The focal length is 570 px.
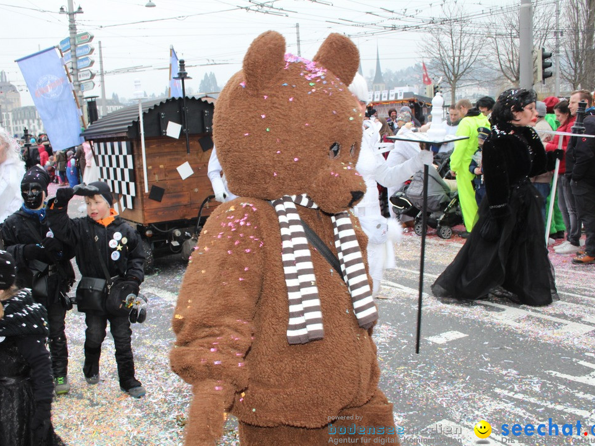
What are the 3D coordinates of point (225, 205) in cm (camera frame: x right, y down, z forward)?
(-28, -7, 220)

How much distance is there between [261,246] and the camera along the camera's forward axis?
2.09m

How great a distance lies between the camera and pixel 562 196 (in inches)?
328

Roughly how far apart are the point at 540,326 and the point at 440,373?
147cm

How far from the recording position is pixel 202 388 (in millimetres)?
1801

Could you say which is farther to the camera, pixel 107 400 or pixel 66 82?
pixel 66 82

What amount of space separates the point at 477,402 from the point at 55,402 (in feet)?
9.56

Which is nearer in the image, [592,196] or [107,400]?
[107,400]

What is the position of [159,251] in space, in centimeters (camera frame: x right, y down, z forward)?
(-188, 39, 766)

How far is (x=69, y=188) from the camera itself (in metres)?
3.94

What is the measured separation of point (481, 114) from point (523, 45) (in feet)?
11.6

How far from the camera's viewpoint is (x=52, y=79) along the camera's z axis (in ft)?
25.6

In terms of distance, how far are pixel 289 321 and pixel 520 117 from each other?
13.9 feet

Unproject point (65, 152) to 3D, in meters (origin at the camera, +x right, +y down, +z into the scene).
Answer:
(-8.64, -2.62, 20.88)

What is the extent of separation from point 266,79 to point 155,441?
2.40m

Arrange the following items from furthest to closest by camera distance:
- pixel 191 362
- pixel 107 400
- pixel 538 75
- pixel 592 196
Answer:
pixel 538 75, pixel 592 196, pixel 107 400, pixel 191 362

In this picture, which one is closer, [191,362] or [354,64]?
[191,362]

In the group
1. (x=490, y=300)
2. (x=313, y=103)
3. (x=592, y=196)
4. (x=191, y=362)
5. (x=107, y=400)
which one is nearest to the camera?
(x=191, y=362)

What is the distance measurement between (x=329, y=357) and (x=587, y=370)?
3.05 meters

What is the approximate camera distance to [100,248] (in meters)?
3.92

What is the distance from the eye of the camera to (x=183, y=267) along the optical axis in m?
7.91

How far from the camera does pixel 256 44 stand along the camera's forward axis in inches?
81.5

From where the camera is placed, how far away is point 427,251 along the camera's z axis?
8363 millimetres
